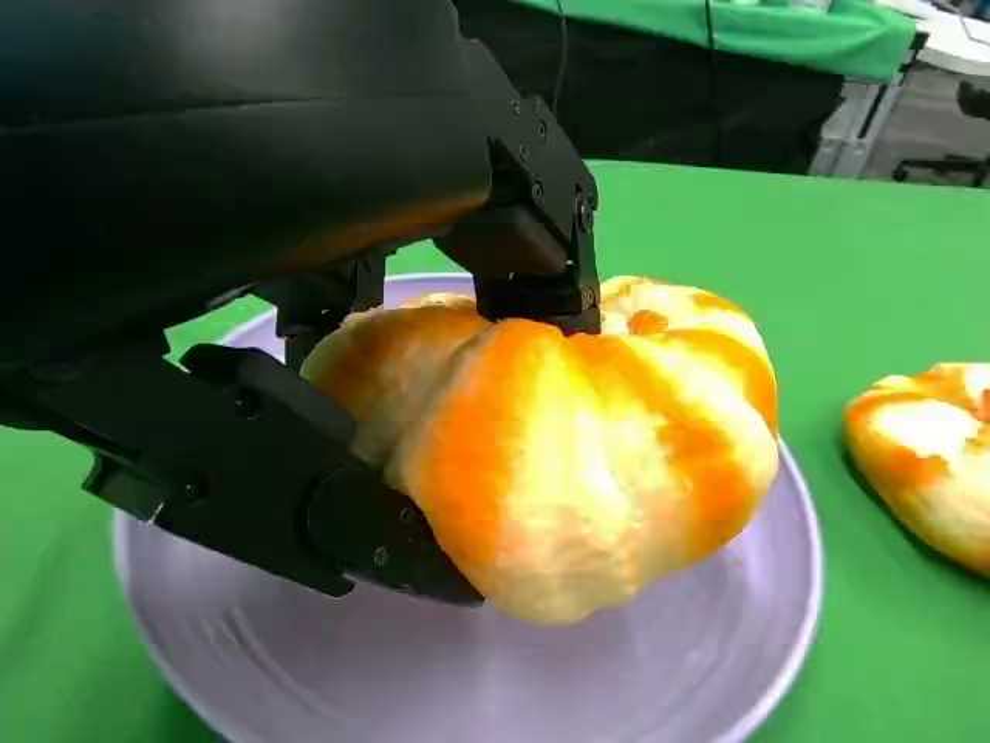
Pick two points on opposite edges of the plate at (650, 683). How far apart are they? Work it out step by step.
True size ≈ 16.1 cm
Opposite edges: (151, 654), (822, 588)
Apparent size = √((822 − 151)² + (654 − 588)²) = 674 px
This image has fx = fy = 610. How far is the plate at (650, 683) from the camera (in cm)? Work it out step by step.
Depth = focal length × true size / apparent size = 610 × 16.1 / 674 = 14.6 cm
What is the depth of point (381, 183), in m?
0.07
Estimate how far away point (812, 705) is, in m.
0.15
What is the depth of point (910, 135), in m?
2.87
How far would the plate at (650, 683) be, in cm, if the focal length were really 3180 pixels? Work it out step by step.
Depth = focal length × true size / apparent size = 3180 × 16.1 / 674 = 76.0 cm
